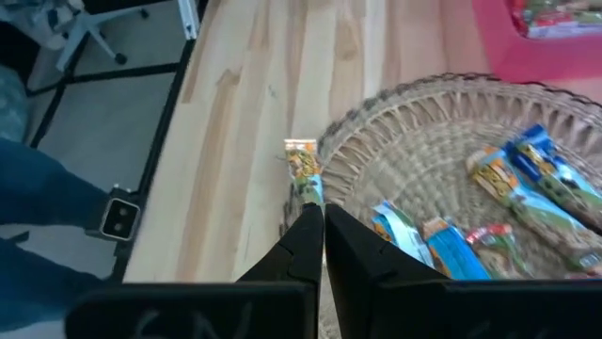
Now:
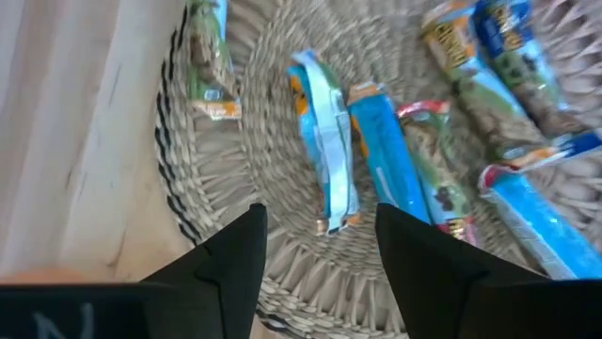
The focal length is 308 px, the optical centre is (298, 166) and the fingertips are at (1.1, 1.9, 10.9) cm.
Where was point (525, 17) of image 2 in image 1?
[549, 151]
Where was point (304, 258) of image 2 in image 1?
out of view
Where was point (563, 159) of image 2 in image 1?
out of view
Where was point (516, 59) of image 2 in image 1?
[556, 181]
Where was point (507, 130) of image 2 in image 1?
[573, 241]
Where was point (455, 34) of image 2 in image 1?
[496, 173]
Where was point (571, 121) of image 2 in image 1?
out of view
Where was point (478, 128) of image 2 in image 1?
[546, 241]
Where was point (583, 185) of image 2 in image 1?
out of view
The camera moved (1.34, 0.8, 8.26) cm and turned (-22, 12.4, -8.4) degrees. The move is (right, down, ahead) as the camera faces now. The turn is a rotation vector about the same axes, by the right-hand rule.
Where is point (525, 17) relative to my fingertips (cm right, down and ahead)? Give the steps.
Match in image 1: (549, 151)
Lens distortion: small
Without the rotation = (549, 151) rotated by (22, -12.4, 8.4) degrees = (474, 67)
Disparity in x = 474 − 525 = -51 px
Pixels from centre = 474 − 298 = 176 px
Depth = (focal length × move right − pixels from centre × move ahead) / disparity = (308 × 1.34 − 176 × 8.26) / (-51) = (412.72 − 1453.76) / (-51) = -1041.04 / (-51) = 20.4 cm
Right of the camera ≈ 15.3 cm
Down from the camera ≈ -10.0 cm
Offset = (right, down, depth) − fingertips = (15.3, -10.0, 20.4) − (1.1, 1.9, 10.9) = (14.2, -11.9, 9.5) cm
Would the fingertips close on that exact spot? no
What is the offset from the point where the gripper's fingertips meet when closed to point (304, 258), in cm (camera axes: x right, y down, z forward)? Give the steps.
Match in image 1: out of view, so can't triangulate
Depth ≈ 22.8 cm
Right of the camera = (x − centre x) × depth / focal length = (304 − 298) × 22.8 / 308 = 0.4 cm
Down from the camera = (y − centre y) × depth / focal length = (258 − 166) × 22.8 / 308 = 6.8 cm
Offset = (right, down, depth) − fingertips = (0.4, 6.8, 22.8) − (1.1, 1.9, 10.9) = (-0.7, 4.9, 11.9) cm
Would the fingertips close on that exact spot? no
